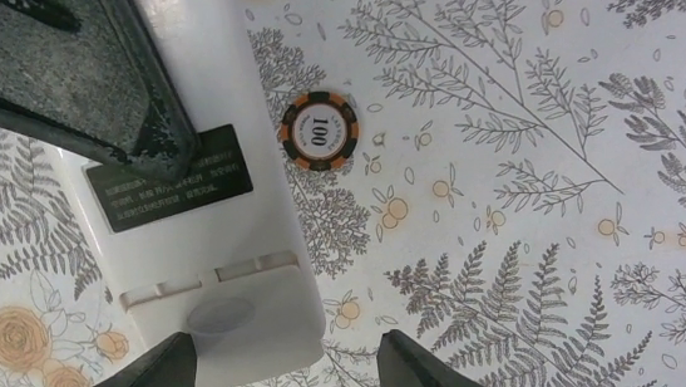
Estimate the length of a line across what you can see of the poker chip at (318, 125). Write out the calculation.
Real span ≈ 3.9 cm
Edge pixels: (318, 92), (318, 171)
Span in pixels = 171 - 92 = 79 px
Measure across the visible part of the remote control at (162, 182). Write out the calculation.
Real span ≈ 5.0 cm
Edge pixels: (76, 208), (278, 149)
Span in pixels = √((278 - 76)² + (208 - 149)²) = 210 px
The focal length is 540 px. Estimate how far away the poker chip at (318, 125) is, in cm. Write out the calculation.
Distance from the camera = focal length · real span / span in pixels = 540 · 3.9 / 79 = 26.7 cm
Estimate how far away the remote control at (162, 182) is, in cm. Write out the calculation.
Distance from the camera = focal length · real span / span in pixels = 540 · 5.0 / 210 = 12.9 cm
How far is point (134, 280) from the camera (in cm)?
13.7
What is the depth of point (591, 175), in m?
0.275
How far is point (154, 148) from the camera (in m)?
0.116
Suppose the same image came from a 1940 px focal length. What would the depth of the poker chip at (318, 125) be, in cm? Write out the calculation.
Distance from the camera = focal length · real span / span in pixels = 1940 · 3.9 / 79 = 95.8 cm
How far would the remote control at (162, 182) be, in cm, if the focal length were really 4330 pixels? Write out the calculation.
Distance from the camera = focal length · real span / span in pixels = 4330 · 5.0 / 210 = 103.1 cm
